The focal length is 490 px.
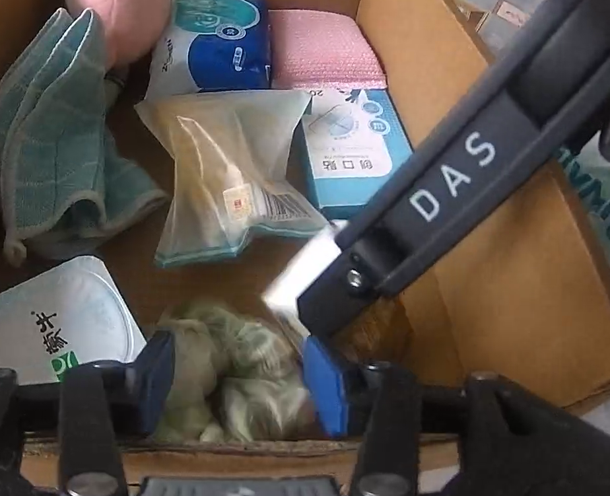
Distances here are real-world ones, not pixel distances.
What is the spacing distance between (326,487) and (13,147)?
0.828 ft

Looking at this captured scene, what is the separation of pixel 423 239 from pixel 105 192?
193mm

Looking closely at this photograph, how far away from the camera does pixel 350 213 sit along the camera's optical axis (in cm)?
29.8

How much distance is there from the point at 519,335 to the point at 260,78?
23.8 cm

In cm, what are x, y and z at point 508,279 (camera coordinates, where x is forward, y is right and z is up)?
(22.8, 9.9, -1.6)

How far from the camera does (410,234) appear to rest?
15.6 centimetres

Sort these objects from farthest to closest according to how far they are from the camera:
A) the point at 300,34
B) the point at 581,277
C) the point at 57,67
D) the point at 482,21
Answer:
the point at 482,21
the point at 300,34
the point at 57,67
the point at 581,277

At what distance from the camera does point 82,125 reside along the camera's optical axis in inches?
10.37

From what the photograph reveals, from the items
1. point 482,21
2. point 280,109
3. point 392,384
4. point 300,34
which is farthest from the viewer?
point 482,21

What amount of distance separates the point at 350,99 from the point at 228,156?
0.130 m

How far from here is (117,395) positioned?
0.095 meters

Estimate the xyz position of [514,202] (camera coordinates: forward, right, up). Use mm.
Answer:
(227, 103, 21)

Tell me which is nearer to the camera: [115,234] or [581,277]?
[581,277]

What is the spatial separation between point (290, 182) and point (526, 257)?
0.509 ft

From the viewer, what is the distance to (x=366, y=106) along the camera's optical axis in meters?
0.353

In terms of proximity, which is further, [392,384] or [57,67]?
[57,67]

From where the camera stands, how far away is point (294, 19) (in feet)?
1.290

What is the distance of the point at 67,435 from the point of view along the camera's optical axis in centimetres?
7.0

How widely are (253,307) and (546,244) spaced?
0.493 feet

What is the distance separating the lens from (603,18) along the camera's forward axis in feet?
0.323

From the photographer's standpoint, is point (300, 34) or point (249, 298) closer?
point (249, 298)

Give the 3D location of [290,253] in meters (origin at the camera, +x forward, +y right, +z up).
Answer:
(0.281, -0.008, -0.003)

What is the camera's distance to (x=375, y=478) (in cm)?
6.5
